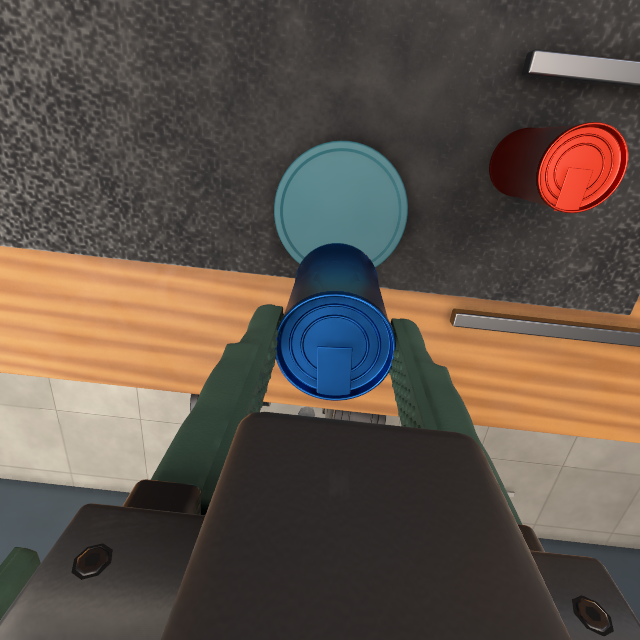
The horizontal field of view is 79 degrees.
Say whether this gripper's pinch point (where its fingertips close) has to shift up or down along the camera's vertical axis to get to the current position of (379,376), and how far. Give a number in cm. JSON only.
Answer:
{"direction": "down", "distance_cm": 1.9}

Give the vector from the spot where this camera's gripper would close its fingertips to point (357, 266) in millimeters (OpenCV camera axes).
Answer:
(11, -29, 14)

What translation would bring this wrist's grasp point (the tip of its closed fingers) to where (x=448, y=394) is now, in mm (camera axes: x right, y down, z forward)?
(31, 18, -54)

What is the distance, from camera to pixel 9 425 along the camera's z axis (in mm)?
1405

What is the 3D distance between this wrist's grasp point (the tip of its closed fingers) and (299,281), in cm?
2.9

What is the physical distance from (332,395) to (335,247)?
0.084 m

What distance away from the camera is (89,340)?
0.379 m

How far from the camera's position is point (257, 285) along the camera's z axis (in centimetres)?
34.7

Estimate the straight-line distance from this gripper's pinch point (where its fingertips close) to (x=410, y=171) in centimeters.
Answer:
18.3

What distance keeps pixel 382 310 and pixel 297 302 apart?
1.33 inches

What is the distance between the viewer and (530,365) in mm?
368

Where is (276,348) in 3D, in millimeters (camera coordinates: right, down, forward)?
(-17, 11, 151)

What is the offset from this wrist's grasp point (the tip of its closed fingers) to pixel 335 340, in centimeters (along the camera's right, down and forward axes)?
(0.0, 0.4, -1.6)

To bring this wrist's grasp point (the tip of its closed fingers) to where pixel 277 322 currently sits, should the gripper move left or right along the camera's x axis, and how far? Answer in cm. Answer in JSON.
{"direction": "left", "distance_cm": 2.3}

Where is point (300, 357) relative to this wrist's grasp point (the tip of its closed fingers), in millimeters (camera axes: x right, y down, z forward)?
(-15, 11, -12)

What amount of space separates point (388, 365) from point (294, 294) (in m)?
0.049

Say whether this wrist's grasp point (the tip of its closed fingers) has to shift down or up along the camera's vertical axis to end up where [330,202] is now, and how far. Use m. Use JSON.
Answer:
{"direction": "up", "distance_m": 0.095}

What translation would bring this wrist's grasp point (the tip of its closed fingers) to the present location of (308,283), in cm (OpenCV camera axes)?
(-1.1, -1.9, -0.6)

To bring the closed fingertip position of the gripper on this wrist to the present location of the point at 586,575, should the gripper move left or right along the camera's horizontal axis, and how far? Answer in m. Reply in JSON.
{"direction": "right", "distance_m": 0.032}

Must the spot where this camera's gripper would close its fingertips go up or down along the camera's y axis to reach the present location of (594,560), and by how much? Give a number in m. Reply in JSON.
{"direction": "down", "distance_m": 0.033}
